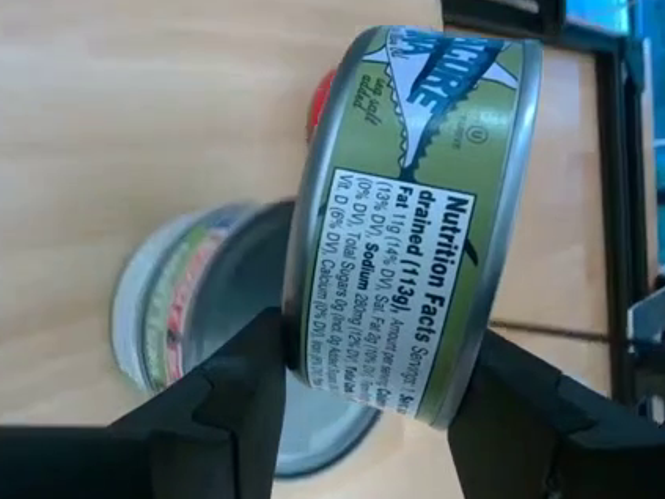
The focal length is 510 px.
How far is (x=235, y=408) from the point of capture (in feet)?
0.21

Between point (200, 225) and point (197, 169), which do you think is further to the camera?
point (197, 169)

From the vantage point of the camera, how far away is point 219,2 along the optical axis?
197 millimetres

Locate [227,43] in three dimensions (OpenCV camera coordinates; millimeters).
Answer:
(-42, -81, 199)

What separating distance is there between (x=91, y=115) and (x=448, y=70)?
129mm

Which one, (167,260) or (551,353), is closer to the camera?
(167,260)

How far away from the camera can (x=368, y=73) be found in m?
0.09

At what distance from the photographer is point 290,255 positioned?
0.09m

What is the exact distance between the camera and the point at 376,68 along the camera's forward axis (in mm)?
87

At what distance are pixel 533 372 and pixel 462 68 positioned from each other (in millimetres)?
50

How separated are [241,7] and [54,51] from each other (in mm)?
78

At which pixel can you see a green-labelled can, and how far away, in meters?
(415, 229), 0.083 meters

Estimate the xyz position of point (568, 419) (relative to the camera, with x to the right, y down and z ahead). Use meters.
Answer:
(0.029, 0.021, 0.064)

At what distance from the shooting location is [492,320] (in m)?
0.43

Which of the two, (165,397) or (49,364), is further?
(49,364)

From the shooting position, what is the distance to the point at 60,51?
158 mm

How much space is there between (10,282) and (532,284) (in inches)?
16.73

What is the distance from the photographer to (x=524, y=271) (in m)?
0.46
